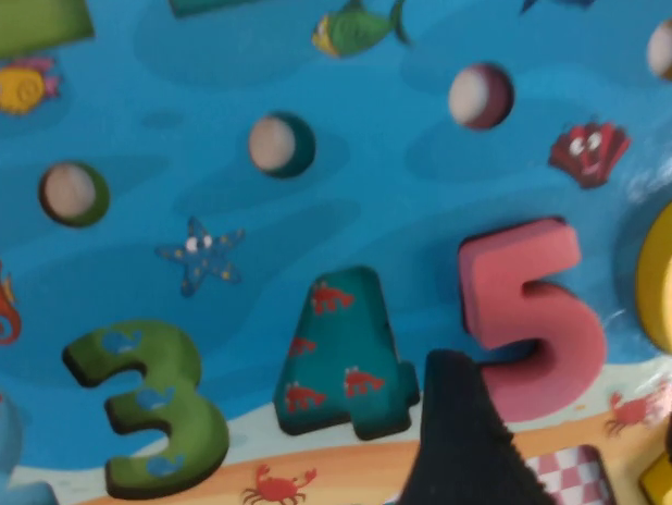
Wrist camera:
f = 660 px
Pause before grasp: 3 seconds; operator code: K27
What's the distance to the board @ (x=365, y=157) from the camera position? Reply in plain English.
It's 12.9 cm away.

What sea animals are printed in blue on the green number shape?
Whales

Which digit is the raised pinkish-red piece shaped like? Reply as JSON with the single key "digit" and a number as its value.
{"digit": 5}

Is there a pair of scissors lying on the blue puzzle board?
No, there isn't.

I'd like to know the distance between the spot at (x=419, y=39) and the spot at (x=398, y=140). Reply in plain English.
I'd say 1.9 cm.

How far is the spot at (x=445, y=159) to the board @ (x=365, y=157)? Reply in plain English.
I get 1.6 cm.

Compute the depth of the spot at (x=460, y=204) in camera coordinates. Reply in plain English.
13.3 cm, roughly.

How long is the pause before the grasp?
3 seconds

